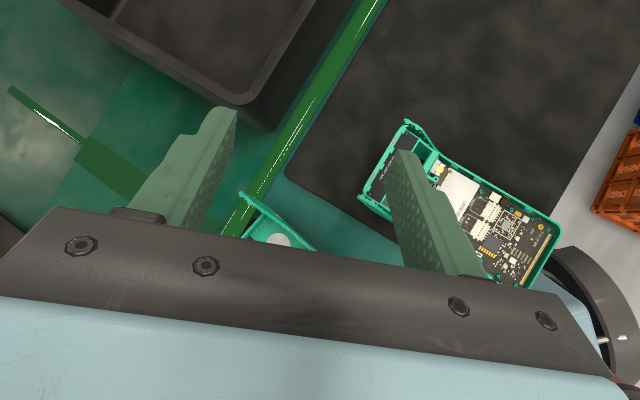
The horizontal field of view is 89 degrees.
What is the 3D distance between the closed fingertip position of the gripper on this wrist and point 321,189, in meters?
0.176

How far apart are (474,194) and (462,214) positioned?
0.86 inches

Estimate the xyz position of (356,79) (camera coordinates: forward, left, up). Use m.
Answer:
(0.331, -0.037, 0.122)

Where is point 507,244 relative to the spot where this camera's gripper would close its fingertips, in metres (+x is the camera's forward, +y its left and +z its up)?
(0.151, -0.176, -0.065)

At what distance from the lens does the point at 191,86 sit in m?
0.311

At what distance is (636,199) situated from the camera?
0.899m

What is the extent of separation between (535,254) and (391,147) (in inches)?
6.73

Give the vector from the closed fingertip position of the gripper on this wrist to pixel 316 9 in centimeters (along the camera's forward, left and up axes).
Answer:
(10.6, 0.1, 12.6)

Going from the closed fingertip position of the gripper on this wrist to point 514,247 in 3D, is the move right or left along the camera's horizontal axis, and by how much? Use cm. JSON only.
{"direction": "right", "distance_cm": 18.2}

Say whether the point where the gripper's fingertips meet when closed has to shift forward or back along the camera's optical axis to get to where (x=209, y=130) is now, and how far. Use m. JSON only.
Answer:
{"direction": "back", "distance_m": 0.031}

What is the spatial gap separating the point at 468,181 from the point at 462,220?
0.037 meters

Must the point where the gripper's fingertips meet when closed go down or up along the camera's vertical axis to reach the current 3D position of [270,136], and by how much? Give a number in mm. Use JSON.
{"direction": "up", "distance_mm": 42}

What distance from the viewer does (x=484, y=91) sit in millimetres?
323

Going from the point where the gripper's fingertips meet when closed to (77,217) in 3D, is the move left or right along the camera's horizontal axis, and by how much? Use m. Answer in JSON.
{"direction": "left", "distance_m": 0.042}

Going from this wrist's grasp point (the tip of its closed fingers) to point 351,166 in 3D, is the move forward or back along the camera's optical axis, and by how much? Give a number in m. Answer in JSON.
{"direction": "forward", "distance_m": 0.175}

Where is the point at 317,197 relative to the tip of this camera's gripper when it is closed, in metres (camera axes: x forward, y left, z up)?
(0.182, 0.000, -0.021)

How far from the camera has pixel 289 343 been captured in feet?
0.167

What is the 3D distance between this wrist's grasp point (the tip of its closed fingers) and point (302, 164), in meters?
0.179

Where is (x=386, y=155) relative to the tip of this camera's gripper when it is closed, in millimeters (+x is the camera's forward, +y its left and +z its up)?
(120, -57, 13)

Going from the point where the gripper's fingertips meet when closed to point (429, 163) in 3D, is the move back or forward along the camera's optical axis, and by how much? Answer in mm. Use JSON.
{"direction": "forward", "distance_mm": 130}
